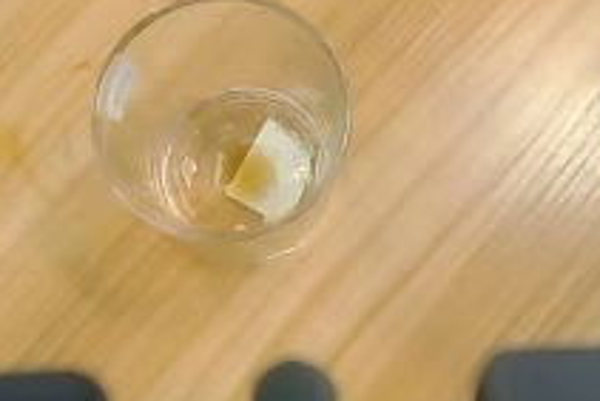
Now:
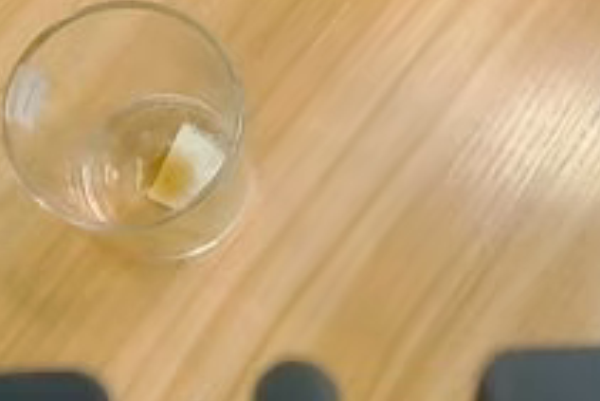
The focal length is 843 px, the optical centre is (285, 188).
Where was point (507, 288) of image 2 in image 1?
[599, 325]
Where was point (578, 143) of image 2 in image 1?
out of view
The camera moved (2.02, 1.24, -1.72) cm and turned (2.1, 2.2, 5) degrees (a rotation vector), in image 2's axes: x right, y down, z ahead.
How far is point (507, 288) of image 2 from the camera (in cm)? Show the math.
Match in image 1: (599, 325)
Lens distortion: small
Without the rotation = (599, 325) rotated by (-2.1, -2.2, -5) degrees = (576, 328)
Disparity in x = 576 - 507 = 69 px
Pixels from centre = 576 - 285 = 291 px
Depth = (focal length × move right - pixels from centre × move ahead) / disparity = (843 × 2.02 - 291 × (-1.72)) / 69 = (1702.86 - (-500.52)) / 69 = 2203.38 / 69 = 31.9 cm
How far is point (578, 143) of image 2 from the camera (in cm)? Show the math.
Match in image 1: out of view, so can't triangulate
Depth by eye ≈ 32.8 cm
